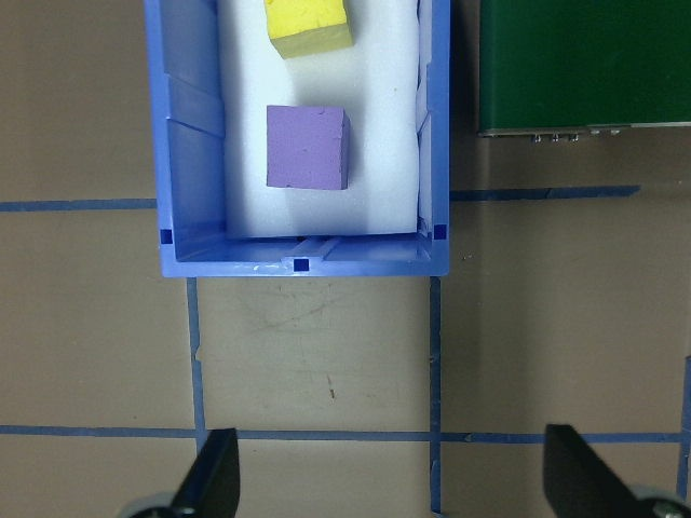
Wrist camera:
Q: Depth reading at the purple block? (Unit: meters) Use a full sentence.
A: The purple block has a depth from the camera of 0.392 m.
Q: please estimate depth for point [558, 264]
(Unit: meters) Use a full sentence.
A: Judging by eye, point [558, 264] is 0.464 m from the camera.
